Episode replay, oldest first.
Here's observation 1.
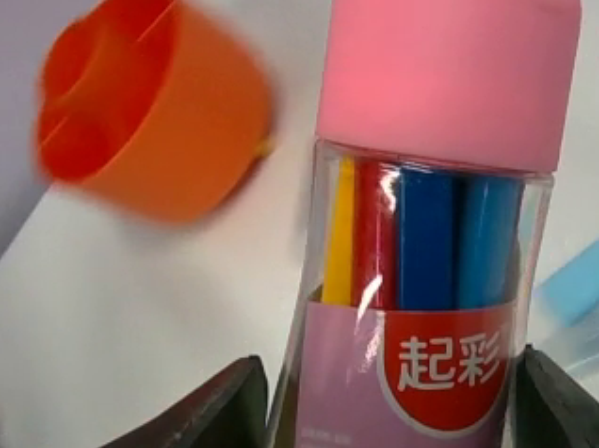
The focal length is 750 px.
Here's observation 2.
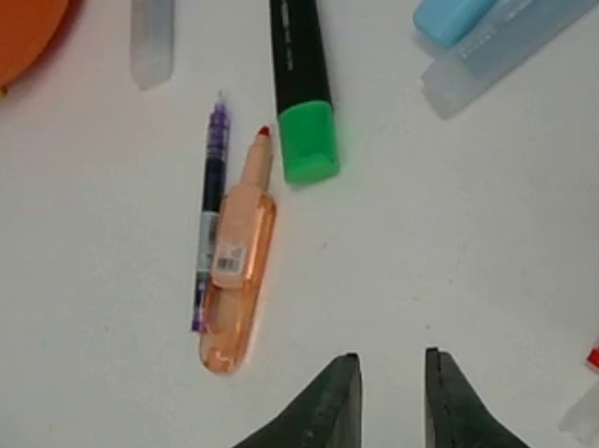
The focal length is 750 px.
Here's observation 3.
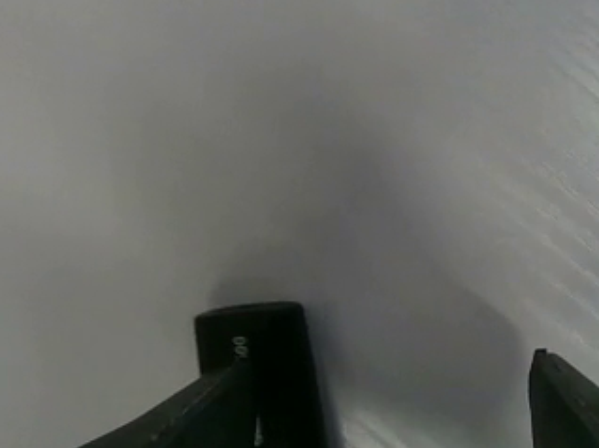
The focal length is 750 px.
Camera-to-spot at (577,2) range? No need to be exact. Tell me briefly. 141 millimeters or so.
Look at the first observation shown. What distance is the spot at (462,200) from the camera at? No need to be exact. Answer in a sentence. It's about 115 millimeters away.
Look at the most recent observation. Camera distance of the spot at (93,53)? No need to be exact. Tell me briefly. Looks like 166 millimeters.
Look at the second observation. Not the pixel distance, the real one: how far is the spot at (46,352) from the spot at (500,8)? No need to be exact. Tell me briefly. About 295 millimeters apart.
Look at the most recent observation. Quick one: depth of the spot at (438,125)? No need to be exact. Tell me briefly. 150 millimeters, roughly.
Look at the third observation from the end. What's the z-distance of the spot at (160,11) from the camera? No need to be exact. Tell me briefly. 490 millimeters or so.
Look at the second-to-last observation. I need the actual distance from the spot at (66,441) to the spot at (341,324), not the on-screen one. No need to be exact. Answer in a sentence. It comes to 173 millimeters.
